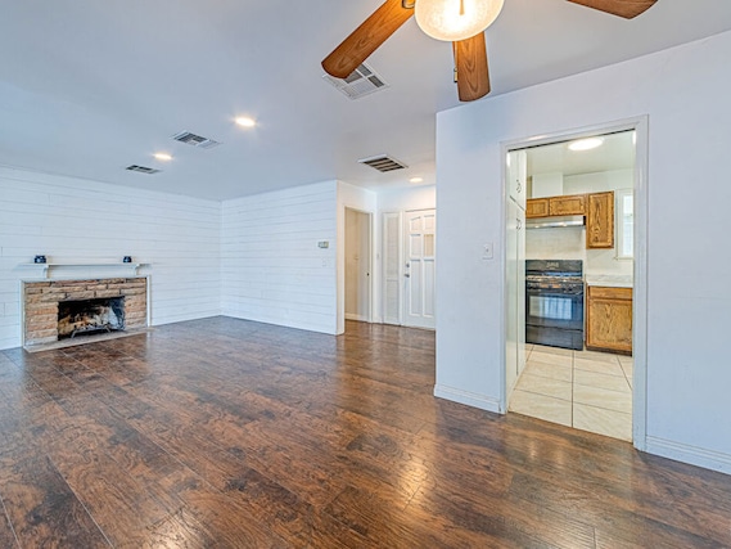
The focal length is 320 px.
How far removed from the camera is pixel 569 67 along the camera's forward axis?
1.98 metres

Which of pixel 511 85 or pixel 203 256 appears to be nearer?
pixel 511 85

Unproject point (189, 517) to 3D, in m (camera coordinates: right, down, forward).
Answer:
(-0.80, 1.11, 1.51)

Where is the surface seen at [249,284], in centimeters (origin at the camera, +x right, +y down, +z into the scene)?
(-225, 20, 641)

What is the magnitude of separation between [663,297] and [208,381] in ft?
12.2

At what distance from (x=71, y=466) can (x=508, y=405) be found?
2.87m

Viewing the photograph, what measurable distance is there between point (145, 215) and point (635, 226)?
6.79m

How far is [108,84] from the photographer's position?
236cm

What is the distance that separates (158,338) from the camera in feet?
16.3

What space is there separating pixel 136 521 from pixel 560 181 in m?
5.28

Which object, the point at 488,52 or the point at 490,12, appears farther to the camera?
the point at 488,52

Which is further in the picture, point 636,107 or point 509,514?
point 636,107

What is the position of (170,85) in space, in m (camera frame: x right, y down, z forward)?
(-1.39, -1.35, 2.36)

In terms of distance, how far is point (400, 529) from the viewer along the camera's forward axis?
4.56ft

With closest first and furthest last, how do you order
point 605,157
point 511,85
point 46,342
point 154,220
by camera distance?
point 511,85 → point 605,157 → point 46,342 → point 154,220

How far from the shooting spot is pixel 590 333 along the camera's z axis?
3.82 m

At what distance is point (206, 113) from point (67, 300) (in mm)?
4115

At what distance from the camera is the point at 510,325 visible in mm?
2559

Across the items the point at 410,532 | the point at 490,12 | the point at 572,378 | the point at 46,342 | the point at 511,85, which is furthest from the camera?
the point at 46,342

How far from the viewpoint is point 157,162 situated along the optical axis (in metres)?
4.25

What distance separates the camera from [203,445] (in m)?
2.09

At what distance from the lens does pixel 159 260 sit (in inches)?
236

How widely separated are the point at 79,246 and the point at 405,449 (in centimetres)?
578
